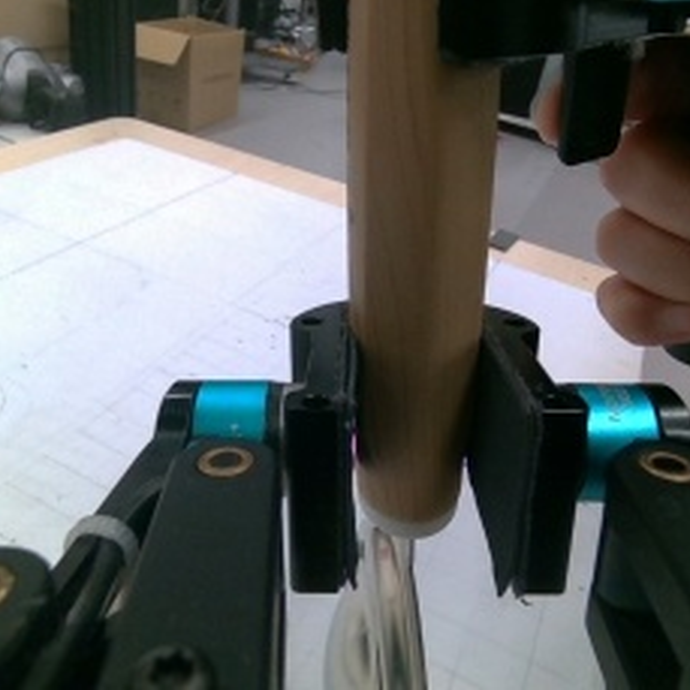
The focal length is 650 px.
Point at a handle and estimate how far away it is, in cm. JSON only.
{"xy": [423, 100], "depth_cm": 7.7}
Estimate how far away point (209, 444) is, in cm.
7.4
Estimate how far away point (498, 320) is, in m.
0.100
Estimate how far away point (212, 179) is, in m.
0.580
